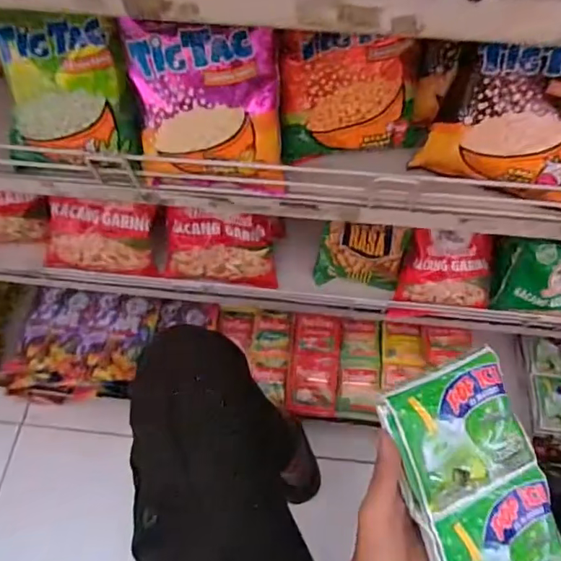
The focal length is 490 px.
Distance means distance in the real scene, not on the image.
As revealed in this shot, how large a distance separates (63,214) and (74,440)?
64.0cm

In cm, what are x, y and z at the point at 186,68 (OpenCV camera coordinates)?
(-6.8, -15.5, 34.7)

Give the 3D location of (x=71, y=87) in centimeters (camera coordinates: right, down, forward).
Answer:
(-16.0, -14.9, 37.0)

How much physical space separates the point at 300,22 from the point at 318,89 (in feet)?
0.397

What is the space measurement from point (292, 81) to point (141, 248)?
0.327 metres

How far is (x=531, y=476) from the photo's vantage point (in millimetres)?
358

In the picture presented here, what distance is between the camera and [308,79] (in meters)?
0.371

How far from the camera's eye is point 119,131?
39.5 centimetres

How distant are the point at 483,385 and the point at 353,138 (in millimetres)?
219

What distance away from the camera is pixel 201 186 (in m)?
0.422

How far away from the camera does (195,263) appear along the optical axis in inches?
24.52

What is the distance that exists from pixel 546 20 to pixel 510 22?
0.71 inches

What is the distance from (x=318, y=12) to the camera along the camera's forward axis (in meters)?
0.250

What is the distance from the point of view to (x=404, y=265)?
0.600m

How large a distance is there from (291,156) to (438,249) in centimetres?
25.9

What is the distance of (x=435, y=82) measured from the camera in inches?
15.90

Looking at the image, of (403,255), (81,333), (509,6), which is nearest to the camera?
(509,6)

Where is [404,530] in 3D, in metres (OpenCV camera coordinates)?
(0.086, 0.171, 0.348)

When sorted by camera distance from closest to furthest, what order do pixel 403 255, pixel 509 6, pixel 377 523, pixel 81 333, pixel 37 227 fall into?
1. pixel 509 6
2. pixel 377 523
3. pixel 403 255
4. pixel 37 227
5. pixel 81 333

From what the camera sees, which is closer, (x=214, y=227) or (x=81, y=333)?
(x=214, y=227)

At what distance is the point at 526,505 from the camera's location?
0.350m

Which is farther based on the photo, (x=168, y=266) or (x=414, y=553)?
(x=168, y=266)

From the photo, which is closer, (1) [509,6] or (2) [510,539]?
(1) [509,6]
